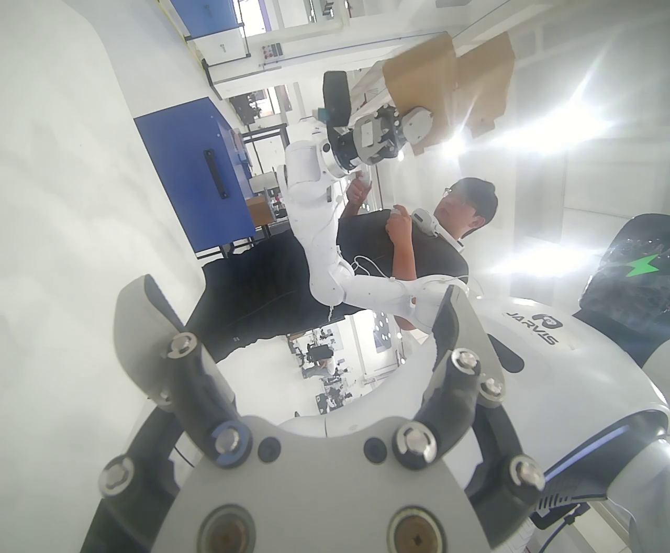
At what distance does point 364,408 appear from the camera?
0.371 m

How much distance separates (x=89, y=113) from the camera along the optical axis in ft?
1.221

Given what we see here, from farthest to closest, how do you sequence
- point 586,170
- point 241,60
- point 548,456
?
point 241,60
point 586,170
point 548,456

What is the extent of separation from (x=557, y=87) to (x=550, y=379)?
486.2 centimetres

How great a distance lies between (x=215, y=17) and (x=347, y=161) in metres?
5.543

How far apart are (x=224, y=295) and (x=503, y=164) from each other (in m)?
5.357

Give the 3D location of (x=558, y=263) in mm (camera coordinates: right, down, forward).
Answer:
(3877, -224, 3980)

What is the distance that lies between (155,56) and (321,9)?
4131 mm

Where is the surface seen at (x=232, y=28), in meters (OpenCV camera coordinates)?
(-1.637, -4.372, 4.108)

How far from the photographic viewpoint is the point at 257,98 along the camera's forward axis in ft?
20.880

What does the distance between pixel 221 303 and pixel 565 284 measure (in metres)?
5.329

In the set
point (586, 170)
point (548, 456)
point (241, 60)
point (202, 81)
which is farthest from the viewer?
point (241, 60)

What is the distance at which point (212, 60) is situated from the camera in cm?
498.8

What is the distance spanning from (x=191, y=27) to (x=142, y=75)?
110.79 inches

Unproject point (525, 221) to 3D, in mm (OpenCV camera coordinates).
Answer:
(3550, -972, 4296)

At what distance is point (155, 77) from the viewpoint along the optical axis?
2.501m

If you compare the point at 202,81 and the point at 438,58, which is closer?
the point at 438,58

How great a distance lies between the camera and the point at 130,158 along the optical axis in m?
0.468

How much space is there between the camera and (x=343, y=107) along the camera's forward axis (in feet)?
1.128

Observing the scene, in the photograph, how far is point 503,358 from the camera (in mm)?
319

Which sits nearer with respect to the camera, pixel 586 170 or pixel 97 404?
pixel 97 404

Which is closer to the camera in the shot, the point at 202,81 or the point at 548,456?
the point at 548,456

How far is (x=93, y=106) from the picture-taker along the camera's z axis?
1.270ft
